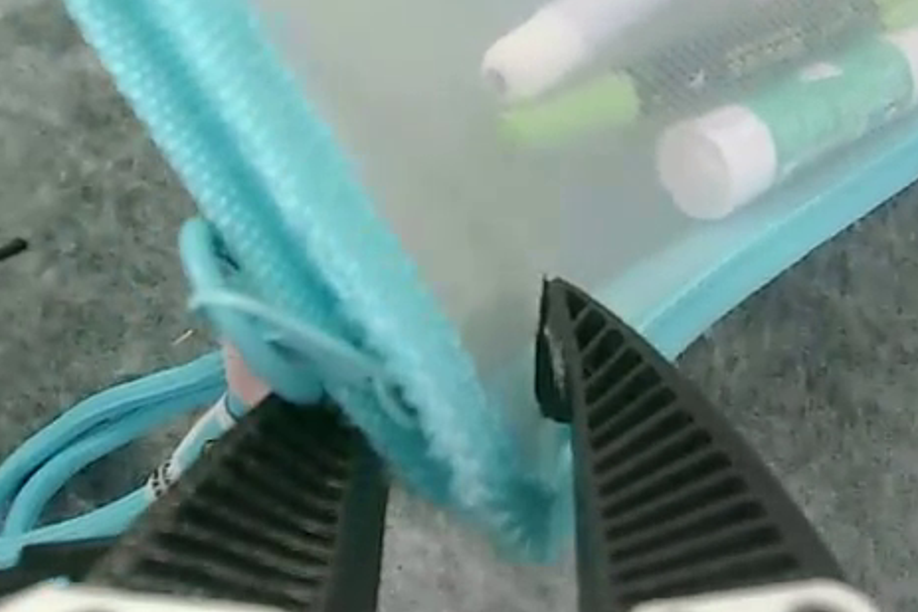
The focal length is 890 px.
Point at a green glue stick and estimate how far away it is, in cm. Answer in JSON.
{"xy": [719, 157], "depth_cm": 19.4}
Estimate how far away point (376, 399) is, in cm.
10.8
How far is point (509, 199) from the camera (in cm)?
17.1
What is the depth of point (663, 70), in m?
0.189
